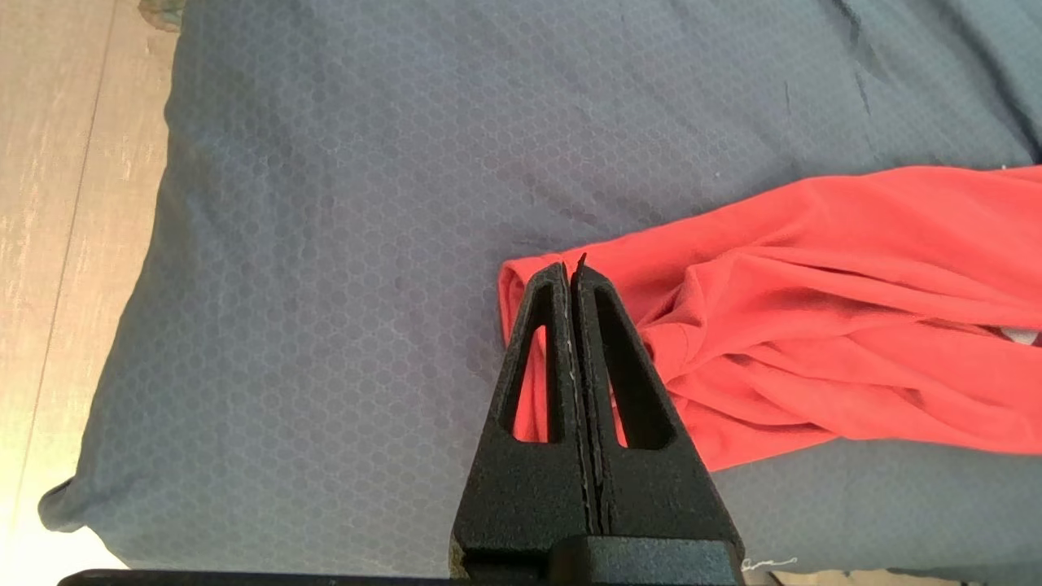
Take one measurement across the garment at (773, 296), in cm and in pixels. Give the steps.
Physical span ≈ 13.3 cm
Endpoints: (768, 192), (781, 452)
Apparent span = √((781 − 768)² + (452 − 192)²) = 260 px
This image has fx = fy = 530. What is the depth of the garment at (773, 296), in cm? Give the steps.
Depth = focal length × physical span ÷ apparent span = 530 × 13.3 ÷ 260 = 27.1 cm
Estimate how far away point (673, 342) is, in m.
0.201
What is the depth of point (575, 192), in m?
0.262
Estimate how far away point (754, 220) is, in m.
0.268
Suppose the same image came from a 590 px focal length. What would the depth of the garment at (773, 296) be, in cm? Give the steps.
Depth = focal length × physical span ÷ apparent span = 590 × 13.3 ÷ 260 = 30.2 cm
